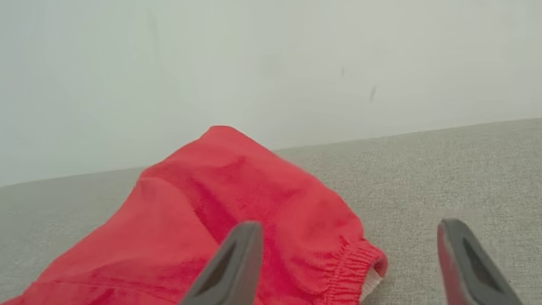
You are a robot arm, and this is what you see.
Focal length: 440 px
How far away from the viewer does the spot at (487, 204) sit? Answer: It's 262 mm away.
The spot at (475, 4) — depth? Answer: Somewhere near 505 mm.
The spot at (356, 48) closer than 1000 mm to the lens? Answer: Yep
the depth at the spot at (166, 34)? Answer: Roughly 653 mm from the viewpoint.
